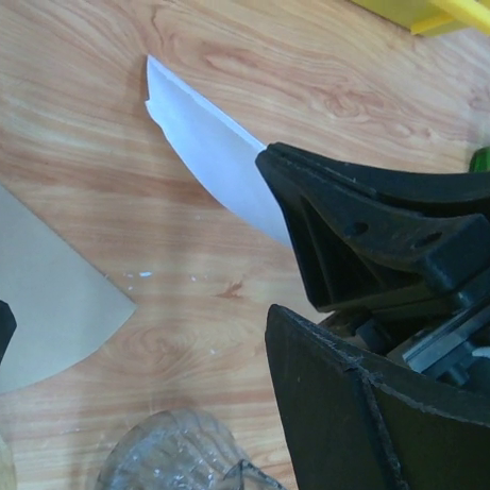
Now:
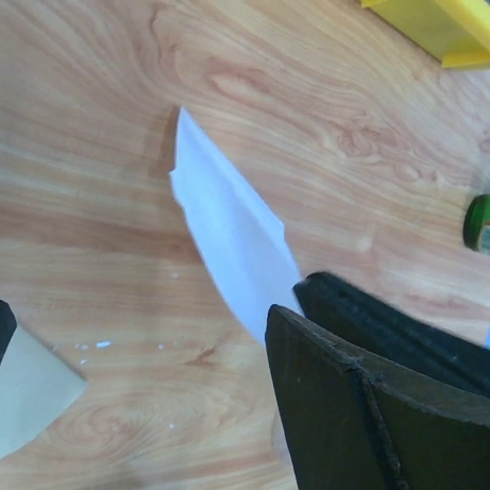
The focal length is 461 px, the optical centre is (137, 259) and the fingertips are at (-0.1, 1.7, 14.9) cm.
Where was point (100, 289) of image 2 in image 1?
[138, 227]
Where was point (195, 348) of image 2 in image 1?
[224, 281]
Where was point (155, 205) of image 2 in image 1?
[172, 159]
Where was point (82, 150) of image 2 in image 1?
[111, 117]
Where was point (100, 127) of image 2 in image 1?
[123, 99]
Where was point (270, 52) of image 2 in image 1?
[252, 34]
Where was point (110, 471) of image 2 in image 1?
[163, 387]
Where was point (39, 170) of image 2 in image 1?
[81, 133]
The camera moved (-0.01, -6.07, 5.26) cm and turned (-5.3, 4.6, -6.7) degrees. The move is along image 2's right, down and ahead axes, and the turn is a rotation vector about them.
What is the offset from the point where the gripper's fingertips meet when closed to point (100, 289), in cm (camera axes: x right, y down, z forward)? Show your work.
Same point in image 1: (138, 227)
Lens distortion: small
Without the rotation = (138, 227) rotated by (5.3, -4.6, 6.7) degrees = (107, 182)
Disparity in y = 182 - 289 = -107 px
Pixels from centre = 182 - 259 = -77 px
Depth = (focal length · move down - pixels from centre · move ahead) / disparity = (461 · (-6.07) - (-77) · 5.26) / (-107) = (-2798.27 - (-405.02)) / (-107) = -2393.25 / (-107) = 22.4 cm
Right of the camera = (x - centre x) · depth / focal length = (100 - 137) · 22.4 / 461 = -1.8 cm
Down from the camera = (y - centre y) · depth / focal length = (289 - 259) · 22.4 / 461 = 1.5 cm
Offset = (right, down, depth) - fingertips = (-1.8, 1.5, 22.4) - (-0.1, 1.7, 14.9) = (-1.7, -0.2, 7.5) cm
Would the fingertips close on that exact spot? no
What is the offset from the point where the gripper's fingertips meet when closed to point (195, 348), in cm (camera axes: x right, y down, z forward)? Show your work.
Same point in image 1: (224, 281)
Lens distortion: small
Without the rotation = (224, 281) rotated by (5.3, -4.6, 6.7) degrees = (186, 246)
Disparity in y = 246 - 348 = -102 px
Pixels from centre = 246 - 259 = -13 px
Depth = (focal length · move down - pixels from centre · move ahead) / disparity = (461 · (-6.07) - (-13) · 5.26) / (-102) = (-2798.27 - (-68.38)) / (-102) = -2729.89 / (-102) = 26.8 cm
Right of the camera = (x - centre x) · depth / focal length = (195 - 137) · 26.8 / 461 = 3.4 cm
Down from the camera = (y - centre y) · depth / focal length = (348 - 259) · 26.8 / 461 = 5.2 cm
Offset = (right, down, depth) - fingertips = (3.4, 5.2, 26.8) - (-0.1, 1.7, 14.9) = (3.5, 3.5, 11.9) cm
Would the fingertips close on that exact spot? no
